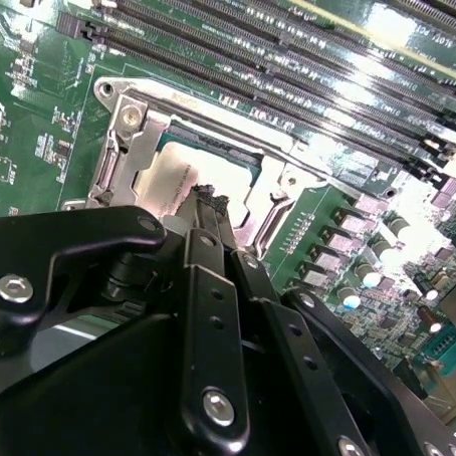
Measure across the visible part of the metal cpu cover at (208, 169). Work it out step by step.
Real size ≈ 8.3 cm
Opposite edges: (106, 139), (299, 196)
Apparent size = sqrt((299 - 106)^2 + (196 - 139)^2) = 201 px
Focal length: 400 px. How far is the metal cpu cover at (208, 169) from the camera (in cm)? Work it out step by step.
Distance from the camera = focal length * real size / apparent size = 400 * 8.3 / 201 = 16.5 cm
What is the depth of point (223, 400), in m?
0.066
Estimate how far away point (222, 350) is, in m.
0.076
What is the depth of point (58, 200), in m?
0.179
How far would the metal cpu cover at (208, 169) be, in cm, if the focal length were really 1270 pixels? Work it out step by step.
Distance from the camera = focal length * real size / apparent size = 1270 * 8.3 / 201 = 52.4 cm
